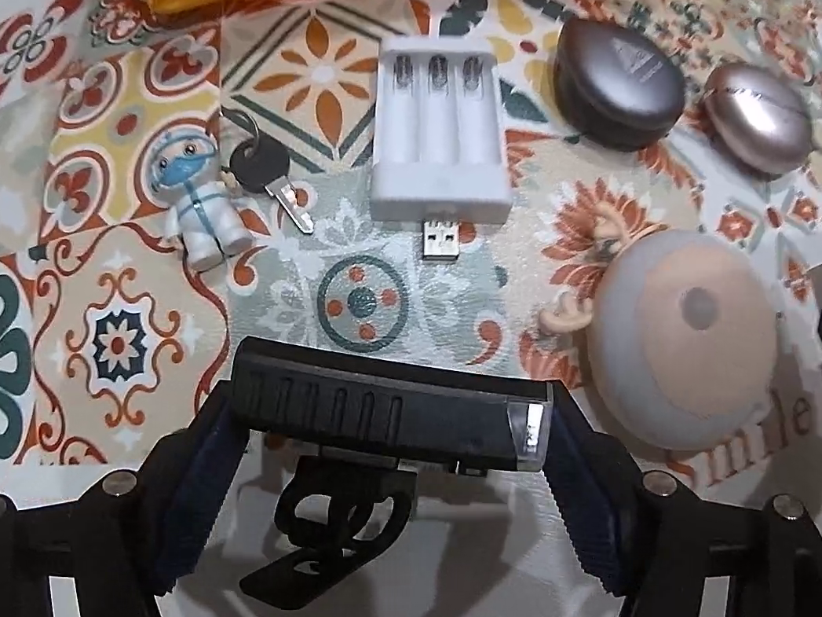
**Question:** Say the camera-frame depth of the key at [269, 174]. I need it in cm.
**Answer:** The camera is 17.1 cm from the key at [269, 174].

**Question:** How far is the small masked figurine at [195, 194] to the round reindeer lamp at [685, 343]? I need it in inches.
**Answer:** Approximately 6.3 in.

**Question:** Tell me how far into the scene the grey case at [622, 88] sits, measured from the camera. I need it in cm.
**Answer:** About 15.5 cm.

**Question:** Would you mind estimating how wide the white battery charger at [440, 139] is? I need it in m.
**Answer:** About 0.047 m across.

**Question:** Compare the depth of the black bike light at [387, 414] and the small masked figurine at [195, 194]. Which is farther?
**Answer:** The small masked figurine lies farther out.

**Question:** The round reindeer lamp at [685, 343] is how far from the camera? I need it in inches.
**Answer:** 4.6 in from the camera.

